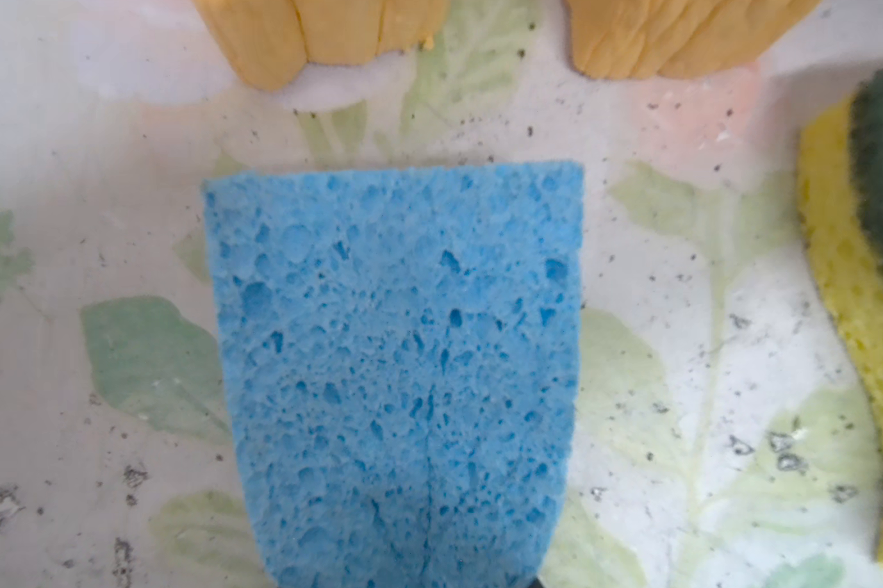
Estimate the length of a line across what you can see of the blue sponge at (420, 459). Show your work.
Real size ≈ 6.5 cm
Opposite edges: (238, 467), (569, 453)
Size in pixels = √((569 - 238)² + (467 - 453)²) = 331 px
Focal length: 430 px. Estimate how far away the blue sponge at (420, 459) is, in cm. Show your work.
Distance = focal length × real size / size in pixels = 430 × 6.5 / 331 = 8.4 cm
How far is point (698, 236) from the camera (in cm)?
11.5
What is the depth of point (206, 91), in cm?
11.9
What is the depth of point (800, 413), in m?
0.113
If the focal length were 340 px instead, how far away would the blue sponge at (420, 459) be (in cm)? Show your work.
Distance = focal length × real size / size in pixels = 340 × 6.5 / 331 = 6.7 cm
